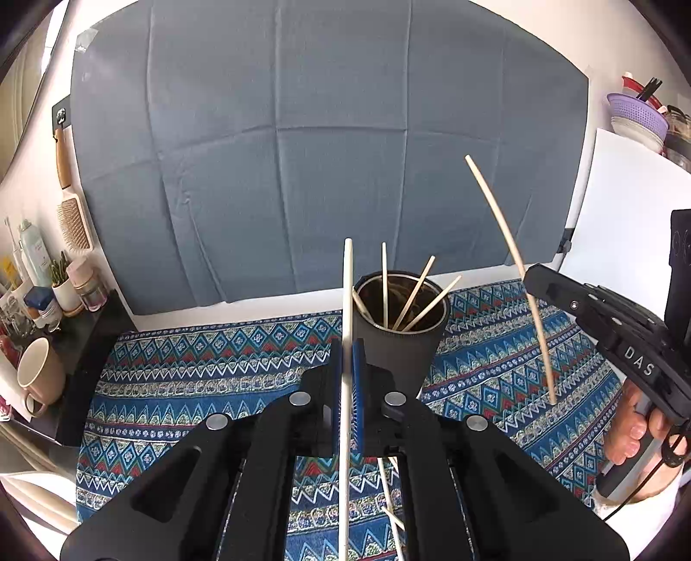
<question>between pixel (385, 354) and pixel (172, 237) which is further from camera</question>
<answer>Pixel (172, 237) is farther.</answer>
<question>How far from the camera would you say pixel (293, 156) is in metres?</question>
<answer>Depth: 0.37 metres.</answer>
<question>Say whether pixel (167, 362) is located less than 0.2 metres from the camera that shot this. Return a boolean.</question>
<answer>False</answer>
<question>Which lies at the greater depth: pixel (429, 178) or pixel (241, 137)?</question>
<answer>Pixel (429, 178).</answer>
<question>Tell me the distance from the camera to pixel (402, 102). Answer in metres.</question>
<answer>Looks like 0.35 metres.</answer>
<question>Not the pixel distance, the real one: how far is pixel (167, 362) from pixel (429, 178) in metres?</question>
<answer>Estimated: 0.57 metres.</answer>
